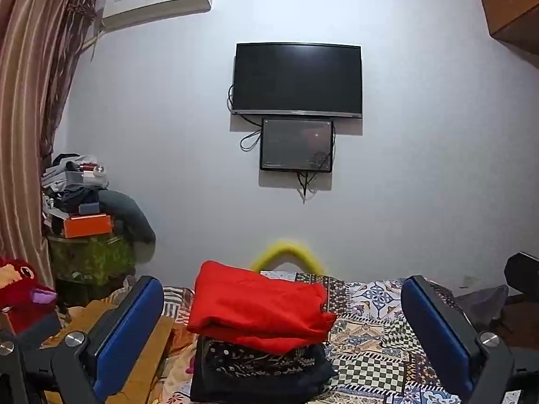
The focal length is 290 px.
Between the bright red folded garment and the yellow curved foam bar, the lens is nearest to the bright red folded garment.
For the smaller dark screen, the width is thirty-nine centimetres.
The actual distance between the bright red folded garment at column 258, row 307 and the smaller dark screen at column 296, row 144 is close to one hundred twenty-two centimetres.
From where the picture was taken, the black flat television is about one hundred fifty-two centimetres away.
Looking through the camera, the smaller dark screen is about one hundred fifty-five centimetres away.
